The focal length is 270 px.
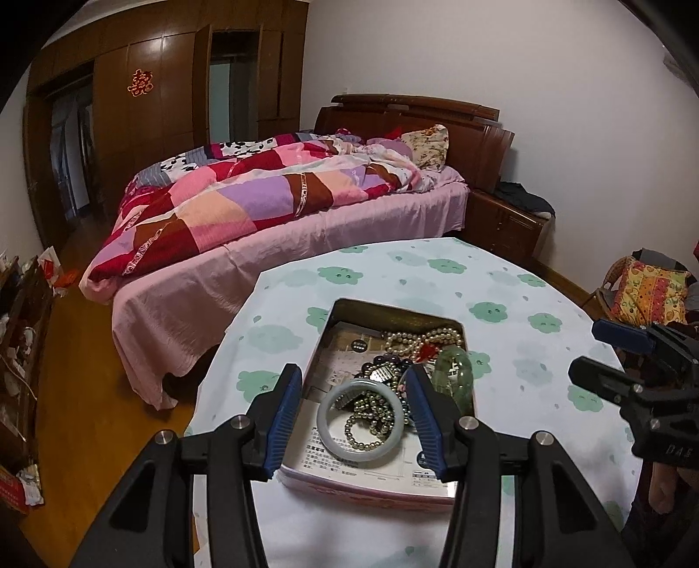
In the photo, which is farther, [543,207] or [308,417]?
[543,207]

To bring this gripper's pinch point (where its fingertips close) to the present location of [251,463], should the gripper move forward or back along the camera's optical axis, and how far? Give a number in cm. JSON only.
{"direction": "back", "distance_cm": 6.9}

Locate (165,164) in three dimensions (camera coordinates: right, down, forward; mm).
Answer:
(-1258, -923, 1308)

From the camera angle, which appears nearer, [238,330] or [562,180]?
[238,330]

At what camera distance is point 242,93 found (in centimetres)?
241.1

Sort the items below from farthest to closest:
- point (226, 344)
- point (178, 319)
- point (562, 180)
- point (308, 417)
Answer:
1. point (562, 180)
2. point (178, 319)
3. point (226, 344)
4. point (308, 417)

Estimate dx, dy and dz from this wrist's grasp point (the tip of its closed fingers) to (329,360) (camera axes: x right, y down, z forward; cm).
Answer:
(-2.4, 2.8, 15.0)

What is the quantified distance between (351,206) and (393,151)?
653 mm

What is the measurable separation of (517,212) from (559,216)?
1.489 ft

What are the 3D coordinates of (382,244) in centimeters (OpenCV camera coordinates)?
(5.5, -10.5, 48.5)

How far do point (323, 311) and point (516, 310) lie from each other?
0.297 metres

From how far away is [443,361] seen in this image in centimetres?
23.2

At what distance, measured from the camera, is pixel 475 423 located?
73 mm

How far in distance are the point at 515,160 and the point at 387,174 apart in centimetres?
104.9

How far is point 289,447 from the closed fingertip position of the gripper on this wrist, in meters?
0.119

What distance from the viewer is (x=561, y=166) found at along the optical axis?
1204mm

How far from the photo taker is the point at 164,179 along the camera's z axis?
1.103 m

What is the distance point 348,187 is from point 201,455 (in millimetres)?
1144

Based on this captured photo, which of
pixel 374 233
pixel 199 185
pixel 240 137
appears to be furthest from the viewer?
pixel 240 137

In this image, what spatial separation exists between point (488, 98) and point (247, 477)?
222.3cm

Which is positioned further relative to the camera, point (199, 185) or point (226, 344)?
point (199, 185)

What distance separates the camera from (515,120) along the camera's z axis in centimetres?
129.0

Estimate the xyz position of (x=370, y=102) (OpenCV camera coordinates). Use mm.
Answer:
(169, -1825, 1981)

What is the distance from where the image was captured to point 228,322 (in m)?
0.809

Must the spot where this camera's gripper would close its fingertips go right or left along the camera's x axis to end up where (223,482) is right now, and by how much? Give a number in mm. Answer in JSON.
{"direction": "left", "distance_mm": 32}

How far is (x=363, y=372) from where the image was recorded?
25.6cm

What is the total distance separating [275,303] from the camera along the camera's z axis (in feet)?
1.132
